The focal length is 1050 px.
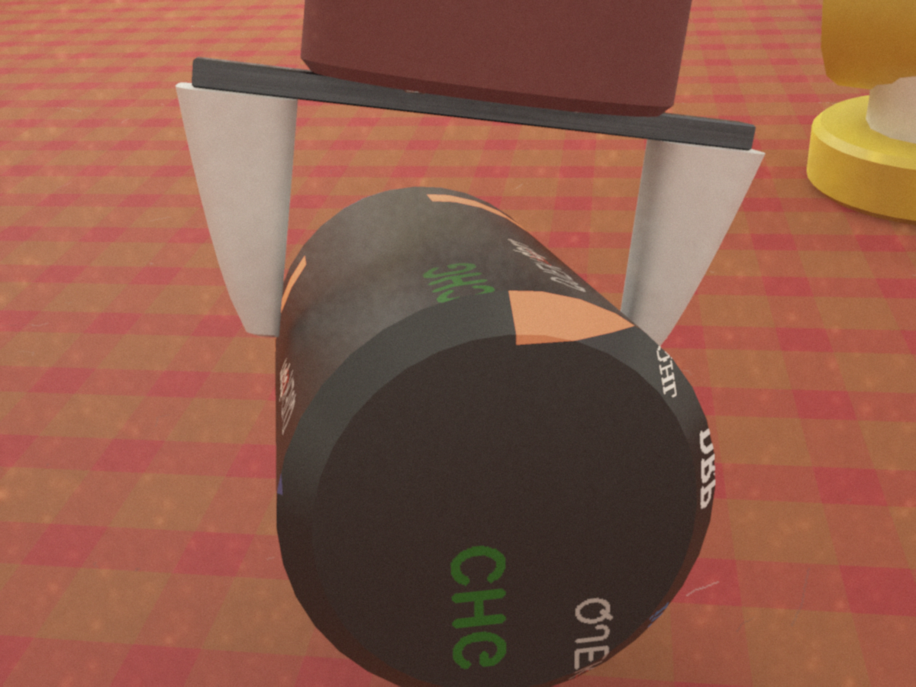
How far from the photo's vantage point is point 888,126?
567mm

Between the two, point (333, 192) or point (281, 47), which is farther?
point (281, 47)

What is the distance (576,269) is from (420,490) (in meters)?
0.353

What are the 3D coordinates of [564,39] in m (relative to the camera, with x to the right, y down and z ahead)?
(0.019, -0.056, 0.192)

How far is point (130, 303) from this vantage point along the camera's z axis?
0.511 meters

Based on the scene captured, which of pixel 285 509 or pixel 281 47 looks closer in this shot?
pixel 285 509

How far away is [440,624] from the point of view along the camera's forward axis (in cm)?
19.0

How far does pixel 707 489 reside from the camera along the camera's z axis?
0.195 m

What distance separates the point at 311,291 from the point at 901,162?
40.6cm

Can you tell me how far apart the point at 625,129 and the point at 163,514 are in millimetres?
217

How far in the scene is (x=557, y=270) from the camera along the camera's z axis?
8.21 inches

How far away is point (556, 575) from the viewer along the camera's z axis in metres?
0.191

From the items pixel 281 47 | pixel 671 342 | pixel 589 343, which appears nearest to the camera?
pixel 589 343

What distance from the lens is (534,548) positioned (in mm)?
189

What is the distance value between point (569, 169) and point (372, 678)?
419 mm

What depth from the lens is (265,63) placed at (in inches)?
36.28

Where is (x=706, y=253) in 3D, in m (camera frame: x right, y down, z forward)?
(0.058, -0.021, 0.245)

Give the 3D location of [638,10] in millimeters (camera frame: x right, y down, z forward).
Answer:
(34, -63, 198)

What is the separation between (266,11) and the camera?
1122 millimetres

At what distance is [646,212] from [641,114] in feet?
0.124

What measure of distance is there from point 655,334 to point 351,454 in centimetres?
10.1

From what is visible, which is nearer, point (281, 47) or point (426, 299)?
point (426, 299)

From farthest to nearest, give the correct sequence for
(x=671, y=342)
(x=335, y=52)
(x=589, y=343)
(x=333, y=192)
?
(x=333, y=192)
(x=671, y=342)
(x=335, y=52)
(x=589, y=343)
